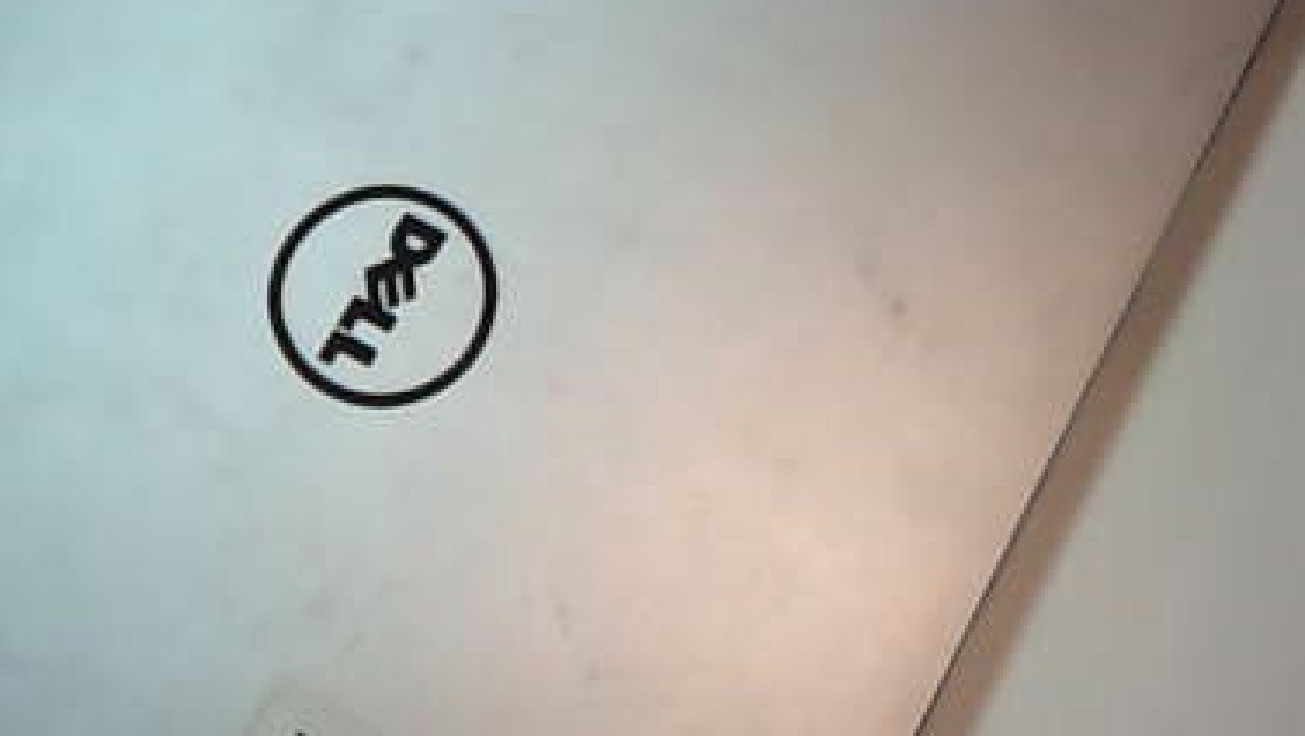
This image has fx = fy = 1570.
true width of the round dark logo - 1.6 inches
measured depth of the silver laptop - 10.7 inches
